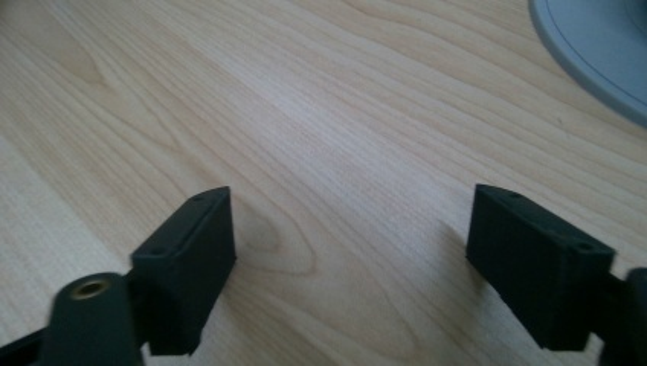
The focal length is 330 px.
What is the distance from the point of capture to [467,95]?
138 mm

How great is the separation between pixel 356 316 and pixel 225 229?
4.7cm

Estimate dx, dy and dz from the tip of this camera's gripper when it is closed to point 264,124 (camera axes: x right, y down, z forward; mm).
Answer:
(-32, -30, 19)

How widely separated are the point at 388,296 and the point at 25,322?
0.353 feet

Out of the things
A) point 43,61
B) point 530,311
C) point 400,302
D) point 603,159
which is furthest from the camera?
point 43,61

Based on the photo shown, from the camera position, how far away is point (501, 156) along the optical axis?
0.407 feet

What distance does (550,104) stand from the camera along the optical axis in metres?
0.135

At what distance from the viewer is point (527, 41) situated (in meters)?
0.153

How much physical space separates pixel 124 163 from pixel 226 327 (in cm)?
7.2

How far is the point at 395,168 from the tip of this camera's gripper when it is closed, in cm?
2.3

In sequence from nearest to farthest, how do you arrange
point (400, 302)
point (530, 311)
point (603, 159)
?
point (530, 311), point (400, 302), point (603, 159)

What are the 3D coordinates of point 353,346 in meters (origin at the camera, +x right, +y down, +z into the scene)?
(0.009, 0.047, 0.094)

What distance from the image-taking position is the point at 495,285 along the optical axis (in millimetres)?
79

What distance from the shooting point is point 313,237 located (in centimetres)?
11.0

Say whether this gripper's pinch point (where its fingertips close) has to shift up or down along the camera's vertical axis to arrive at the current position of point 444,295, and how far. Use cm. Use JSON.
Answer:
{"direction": "down", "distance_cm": 2.8}

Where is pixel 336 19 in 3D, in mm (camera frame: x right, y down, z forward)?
(7, -80, 161)

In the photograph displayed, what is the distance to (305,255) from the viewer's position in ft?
0.351

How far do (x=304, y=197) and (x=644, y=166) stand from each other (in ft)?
0.411

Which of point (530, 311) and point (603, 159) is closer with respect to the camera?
point (530, 311)

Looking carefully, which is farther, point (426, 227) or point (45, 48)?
point (45, 48)

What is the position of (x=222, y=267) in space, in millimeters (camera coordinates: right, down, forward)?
(-25, 21, 81)

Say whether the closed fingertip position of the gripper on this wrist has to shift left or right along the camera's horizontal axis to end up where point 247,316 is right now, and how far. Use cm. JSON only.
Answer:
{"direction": "left", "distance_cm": 3.1}

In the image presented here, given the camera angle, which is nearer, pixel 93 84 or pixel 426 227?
pixel 426 227

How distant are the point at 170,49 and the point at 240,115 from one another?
5.3 centimetres

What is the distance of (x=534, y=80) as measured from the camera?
0.142 metres

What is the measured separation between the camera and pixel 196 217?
0.073m

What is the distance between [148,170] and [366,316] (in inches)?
3.62
